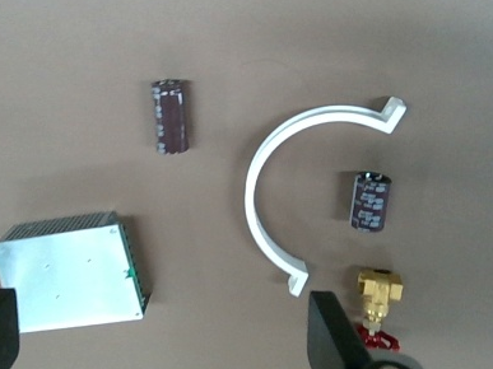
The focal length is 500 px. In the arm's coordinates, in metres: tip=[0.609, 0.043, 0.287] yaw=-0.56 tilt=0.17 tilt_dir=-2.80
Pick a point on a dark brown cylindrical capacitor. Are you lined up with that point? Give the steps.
Dark brown cylindrical capacitor: at (168, 90)
Spot straight below the gripper: (217, 128)
Error right in the picture: about -0.039 m
Error up in the picture: about 0.038 m
Picture right, in the arm's axes = (cos(yaw), sin(yaw)) = (cos(-0.56), sin(-0.56)) = (0.847, -0.531)
Picture up, in the arm's axes = (-sin(yaw), cos(yaw)) = (0.531, 0.847)
Move = error right * picture right + error up * picture up = -0.039 * (0.847, -0.531) + 0.038 * (0.531, 0.847) = (-0.013, 0.053) m
Target = tip + move = (0.609, 0.043) + (-0.013, 0.053) = (0.596, 0.096) m
Distance to move = sqrt((-0.013)^2 + 0.053^2) = 0.055 m
Lined up (within 0.02 m)? 0.055 >= 0.02, so no
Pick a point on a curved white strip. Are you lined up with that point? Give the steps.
Curved white strip: at (386, 120)
Spot straight below the gripper: (217, 128)
Error right in the picture: about 0.142 m
Error up in the picture: about 0.013 m
Picture right, in the arm's axes = (cos(yaw), sin(yaw)) = (cos(-0.56), sin(-0.56)) = (0.847, -0.531)
Picture up, in the arm's axes = (-sin(yaw), cos(yaw)) = (0.531, 0.847)
Move = error right * picture right + error up * picture up = 0.142 * (0.847, -0.531) + 0.013 * (0.531, 0.847) = (0.127, -0.064) m
Target = tip + move = (0.609, 0.043) + (0.127, -0.064) = (0.736, -0.021) m
Distance to move = sqrt(0.127^2 + (-0.064)^2) = 0.142 m
Lined up (within 0.02 m)? 0.142 >= 0.02, so no
